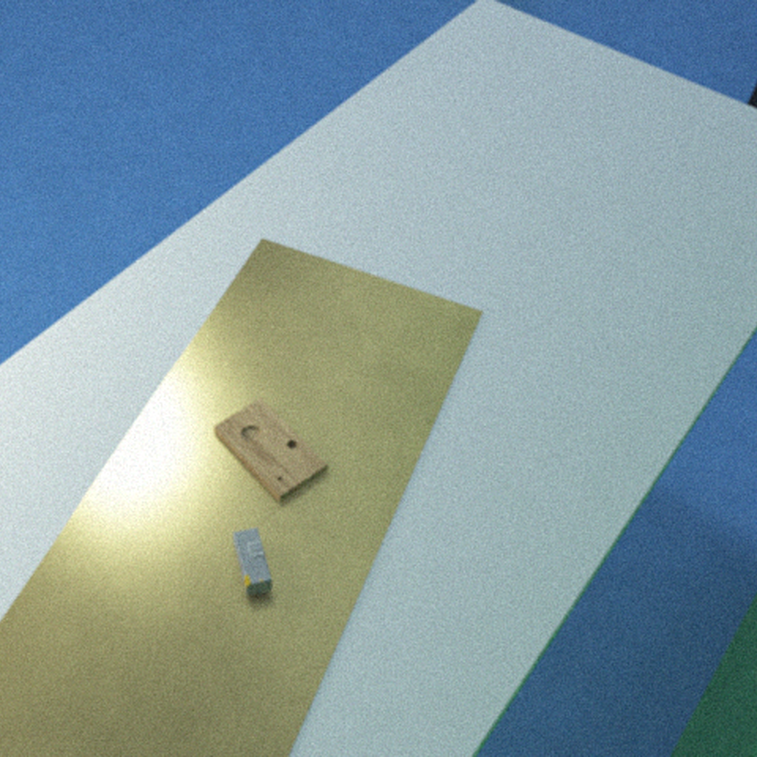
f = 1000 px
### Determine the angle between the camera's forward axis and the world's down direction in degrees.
about 40 deg

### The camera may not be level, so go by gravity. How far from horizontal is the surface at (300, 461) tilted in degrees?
about 0 deg

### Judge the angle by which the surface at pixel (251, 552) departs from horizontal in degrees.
about 0 deg

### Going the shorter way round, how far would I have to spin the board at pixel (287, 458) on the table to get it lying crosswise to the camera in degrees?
about 47 deg

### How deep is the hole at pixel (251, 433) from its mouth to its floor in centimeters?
about 0.4 cm

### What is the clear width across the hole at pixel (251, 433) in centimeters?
about 1.9 cm

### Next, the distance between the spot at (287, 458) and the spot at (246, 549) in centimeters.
about 10.8 cm

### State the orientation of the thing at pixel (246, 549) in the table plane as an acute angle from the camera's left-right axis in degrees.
about 72 deg

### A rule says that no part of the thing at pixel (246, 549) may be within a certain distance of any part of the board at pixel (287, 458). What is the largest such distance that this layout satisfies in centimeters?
about 4.2 cm

